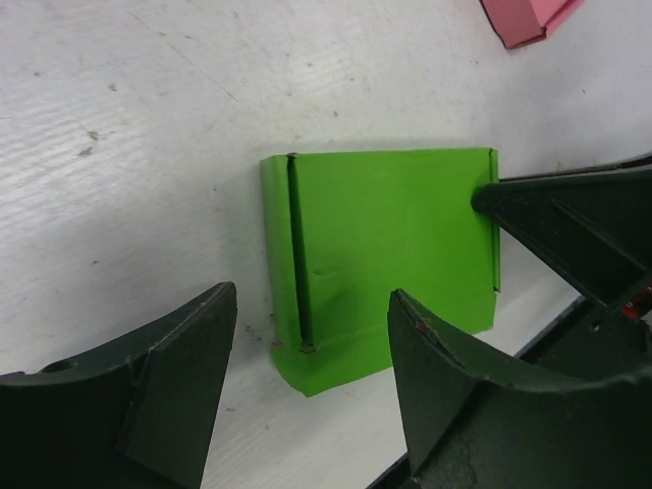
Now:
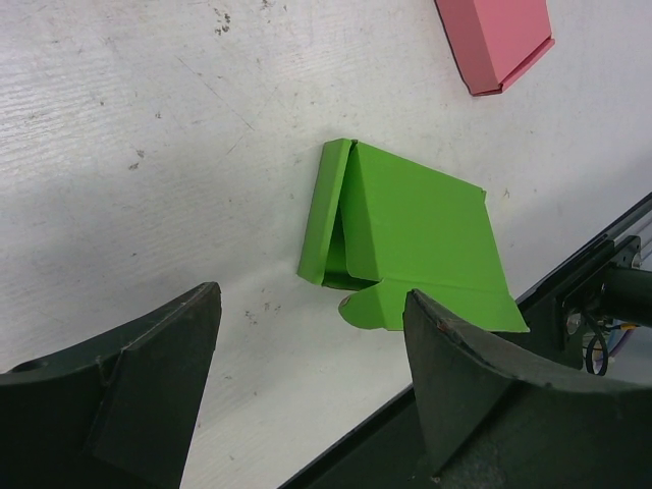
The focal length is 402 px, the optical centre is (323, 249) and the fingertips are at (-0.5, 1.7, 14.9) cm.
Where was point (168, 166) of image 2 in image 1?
[131, 150]
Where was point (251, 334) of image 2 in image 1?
[255, 354]
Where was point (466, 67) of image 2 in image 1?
[497, 13]
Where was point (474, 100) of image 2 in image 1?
[510, 54]
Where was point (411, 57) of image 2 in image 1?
[429, 6]
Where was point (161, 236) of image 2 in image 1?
[129, 238]
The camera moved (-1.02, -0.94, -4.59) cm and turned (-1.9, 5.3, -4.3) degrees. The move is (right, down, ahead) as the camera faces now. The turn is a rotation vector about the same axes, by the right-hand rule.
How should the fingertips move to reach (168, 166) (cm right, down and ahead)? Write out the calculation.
In image 1: (131, 150)
Lens distortion: small
Without the rotation = (131, 150) rotated by (1.9, -5.3, 4.3) degrees = (90, 114)
Shift in x = 90 - 168 = -78 px
Pixels from centre = 90 - 323 = -233 px
Depth = (focal length * move right - pixels from centre * move ahead) / shift = (402 * (-1.02) - (-233) * (-4.59)) / (-78) = (-410.04 - 1069.47) / (-78) = -1479.51 / (-78) = 19.0 cm
Right of the camera = (x - centre x) * depth / focal length = (168 - 323) * 19.0 / 402 = -7.3 cm
Down from the camera = (y - centre y) * depth / focal length = (166 - 249) * 19.0 / 402 = -3.9 cm
Offset = (right, down, depth) - fingertips = (-7.3, -3.9, 19.0) - (-0.5, 1.7, 14.9) = (-6.8, -5.6, 4.1) cm
Between the fingers? no
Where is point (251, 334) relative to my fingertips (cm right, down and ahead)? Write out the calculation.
In image 1: (255, 354)
Lens distortion: small
Without the rotation = (255, 354) rotated by (1.9, -5.3, 4.3) degrees = (209, 335)
Shift in x = 209 - 251 = -42 px
Pixels from centre = 209 - 323 = -114 px
Depth = (focal length * move right - pixels from centre * move ahead) / shift = (402 * (-1.02) - (-114) * (-4.59)) / (-42) = (-410.04 - 523.26) / (-42) = -933.3 / (-42) = 22.2 cm
Right of the camera = (x - centre x) * depth / focal length = (251 - 323) * 22.2 / 402 = -4.0 cm
Down from the camera = (y - centre y) * depth / focal length = (334 - 249) * 22.2 / 402 = 4.7 cm
Offset = (right, down, depth) - fingertips = (-4.0, 4.7, 22.2) - (-0.5, 1.7, 14.9) = (-3.5, 3.0, 7.3) cm
Between the fingers? no
